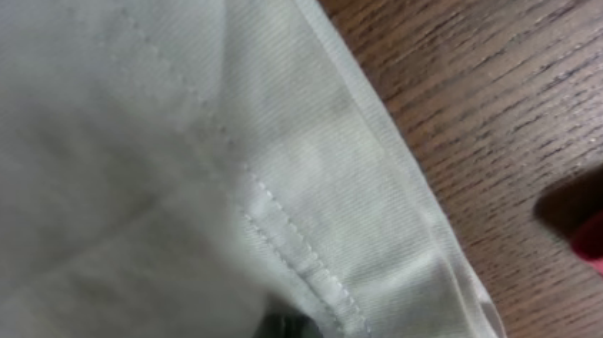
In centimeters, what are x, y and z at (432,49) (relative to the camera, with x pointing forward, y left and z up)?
(7.0, -2.0, 1.8)

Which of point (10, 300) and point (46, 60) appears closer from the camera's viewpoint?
point (46, 60)

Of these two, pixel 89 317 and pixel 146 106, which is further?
pixel 89 317

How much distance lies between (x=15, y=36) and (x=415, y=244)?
7.2cm

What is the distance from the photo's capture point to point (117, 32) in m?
0.064

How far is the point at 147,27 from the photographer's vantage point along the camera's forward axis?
2.53 inches

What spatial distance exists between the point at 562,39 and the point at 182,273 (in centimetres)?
7.4

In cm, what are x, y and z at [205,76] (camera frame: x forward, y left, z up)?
(6.8, 1.4, 1.4)

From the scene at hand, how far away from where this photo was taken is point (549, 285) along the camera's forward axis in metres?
0.093

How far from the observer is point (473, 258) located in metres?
0.089

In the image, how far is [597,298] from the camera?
95 millimetres

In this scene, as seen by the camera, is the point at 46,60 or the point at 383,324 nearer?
the point at 46,60

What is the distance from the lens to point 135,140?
0.239ft

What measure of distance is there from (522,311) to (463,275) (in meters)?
0.020

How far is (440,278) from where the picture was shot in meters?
0.086

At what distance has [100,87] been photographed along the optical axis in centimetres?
6.8

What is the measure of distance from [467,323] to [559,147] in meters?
0.037

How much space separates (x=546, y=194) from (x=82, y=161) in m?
0.080

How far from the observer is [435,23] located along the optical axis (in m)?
0.069

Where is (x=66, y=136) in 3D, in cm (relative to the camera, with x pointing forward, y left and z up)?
(7.3, 3.8, 0.5)

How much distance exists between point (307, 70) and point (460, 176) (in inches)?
1.30
